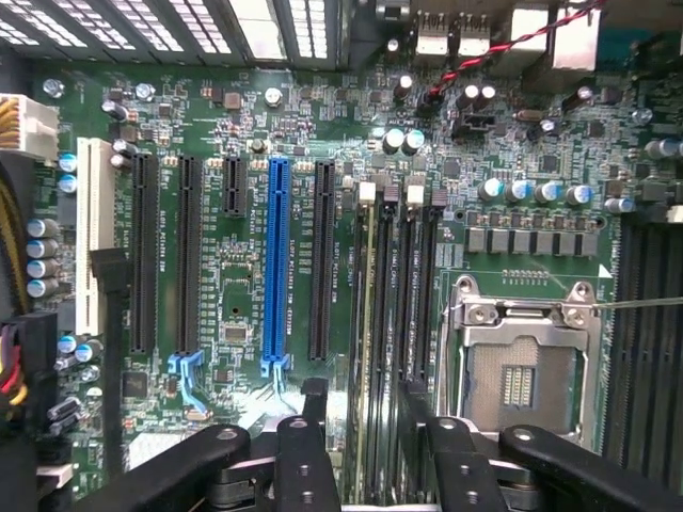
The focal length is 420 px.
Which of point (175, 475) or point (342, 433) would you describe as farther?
point (342, 433)

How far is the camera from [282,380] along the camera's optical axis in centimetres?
18.7

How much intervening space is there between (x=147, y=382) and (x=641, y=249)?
0.244 meters

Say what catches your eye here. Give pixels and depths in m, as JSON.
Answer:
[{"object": "motherboard", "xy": [247, 128], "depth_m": 0.193}, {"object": "empty processor socket", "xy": [523, 368], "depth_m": 0.198}, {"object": "thin grey-green strip", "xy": [368, 319], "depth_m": 0.197}]

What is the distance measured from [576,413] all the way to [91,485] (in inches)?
9.39

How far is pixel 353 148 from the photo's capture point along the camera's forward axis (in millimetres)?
194

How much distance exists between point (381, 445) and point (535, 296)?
10.2cm

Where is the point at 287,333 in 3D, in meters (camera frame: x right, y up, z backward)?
(-0.025, -0.034, -0.199)

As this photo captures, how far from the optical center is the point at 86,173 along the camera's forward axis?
179 mm

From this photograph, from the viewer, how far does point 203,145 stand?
7.63 inches

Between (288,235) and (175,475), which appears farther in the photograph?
(288,235)

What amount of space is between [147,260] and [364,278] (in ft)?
0.331

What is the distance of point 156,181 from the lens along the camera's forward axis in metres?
0.193

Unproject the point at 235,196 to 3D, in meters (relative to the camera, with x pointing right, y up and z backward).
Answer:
(-0.046, 0.028, -0.186)

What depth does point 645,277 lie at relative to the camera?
19.5 centimetres

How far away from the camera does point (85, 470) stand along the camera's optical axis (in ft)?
0.663

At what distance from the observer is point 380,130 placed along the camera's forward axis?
0.637ft
